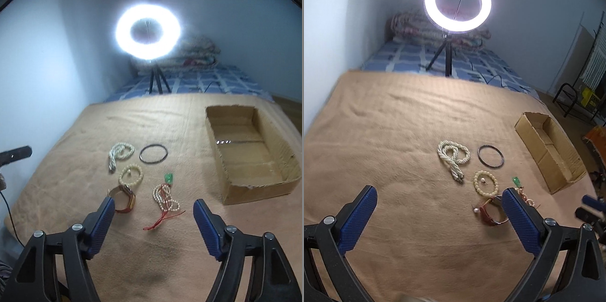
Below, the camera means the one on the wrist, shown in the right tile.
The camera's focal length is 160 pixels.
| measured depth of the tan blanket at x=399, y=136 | 342 mm |
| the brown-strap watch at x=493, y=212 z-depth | 288 mm |
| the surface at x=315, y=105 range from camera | 297 mm |
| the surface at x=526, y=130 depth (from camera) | 434 mm |
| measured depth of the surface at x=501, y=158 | 385 mm |
